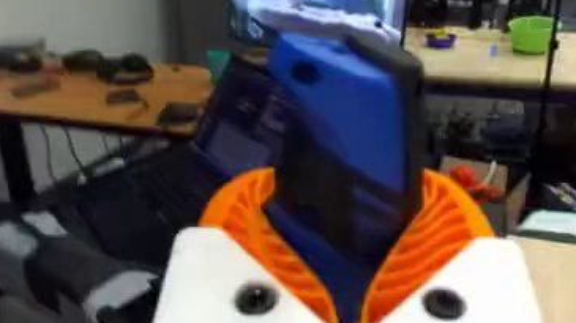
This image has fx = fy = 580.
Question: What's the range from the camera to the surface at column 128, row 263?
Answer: 49.8 centimetres

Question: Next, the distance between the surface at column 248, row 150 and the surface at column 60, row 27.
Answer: 201.2 centimetres

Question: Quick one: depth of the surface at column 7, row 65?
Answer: 220.0 centimetres

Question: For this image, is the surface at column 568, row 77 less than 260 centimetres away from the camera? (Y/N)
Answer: Y

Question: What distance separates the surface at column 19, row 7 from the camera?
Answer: 247.1 centimetres

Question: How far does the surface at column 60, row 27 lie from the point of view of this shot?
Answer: 269.0 centimetres

